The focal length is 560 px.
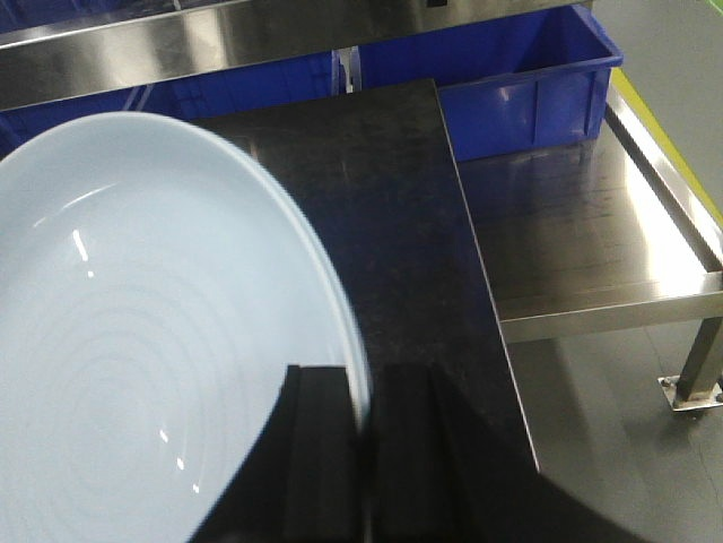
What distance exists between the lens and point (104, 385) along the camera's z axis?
164 mm

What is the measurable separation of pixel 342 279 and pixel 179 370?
0.702 ft

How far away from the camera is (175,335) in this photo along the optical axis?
0.526 ft

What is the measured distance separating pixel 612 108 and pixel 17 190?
1235mm

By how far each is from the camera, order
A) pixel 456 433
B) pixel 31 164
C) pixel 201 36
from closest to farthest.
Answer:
pixel 456 433 → pixel 31 164 → pixel 201 36

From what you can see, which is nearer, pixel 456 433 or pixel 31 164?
pixel 456 433

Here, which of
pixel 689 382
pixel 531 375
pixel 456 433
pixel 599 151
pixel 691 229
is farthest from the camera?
pixel 531 375

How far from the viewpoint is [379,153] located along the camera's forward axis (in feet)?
1.56

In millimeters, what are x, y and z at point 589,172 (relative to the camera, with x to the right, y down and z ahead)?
(432, -149, 1071)

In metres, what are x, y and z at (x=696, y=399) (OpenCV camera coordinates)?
(0.608, 0.270, 1.028)

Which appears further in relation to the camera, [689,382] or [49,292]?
[689,382]

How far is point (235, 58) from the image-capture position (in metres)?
0.52

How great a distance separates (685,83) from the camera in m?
1.86

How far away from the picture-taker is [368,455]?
96mm

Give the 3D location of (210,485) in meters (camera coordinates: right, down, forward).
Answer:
(-0.039, 0.061, 0.147)

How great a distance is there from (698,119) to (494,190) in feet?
3.36

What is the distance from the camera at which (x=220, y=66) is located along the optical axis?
0.53 meters

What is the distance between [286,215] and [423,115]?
39.7cm

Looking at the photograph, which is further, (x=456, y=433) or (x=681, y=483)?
(x=681, y=483)

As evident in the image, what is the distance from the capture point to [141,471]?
15.4cm

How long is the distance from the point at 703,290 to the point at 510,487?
0.87m

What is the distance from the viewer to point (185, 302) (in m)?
0.16

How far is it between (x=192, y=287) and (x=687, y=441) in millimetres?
1164
